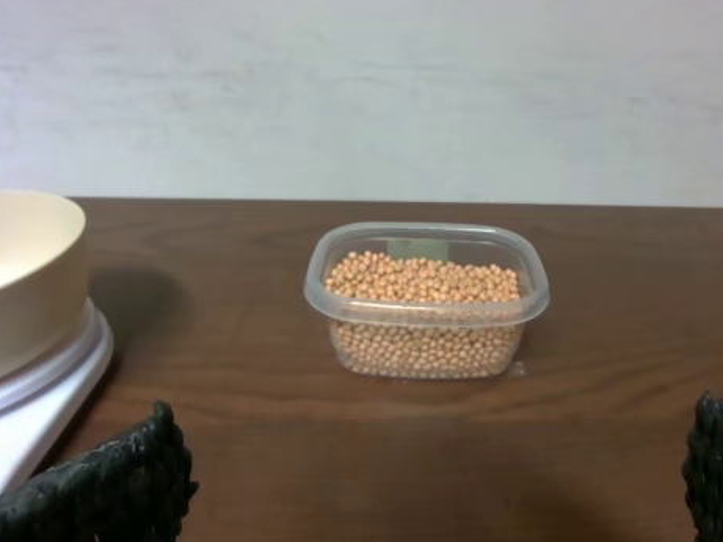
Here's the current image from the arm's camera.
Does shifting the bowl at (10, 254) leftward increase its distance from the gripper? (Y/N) Y.
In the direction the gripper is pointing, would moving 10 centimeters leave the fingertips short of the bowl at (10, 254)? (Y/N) Y.
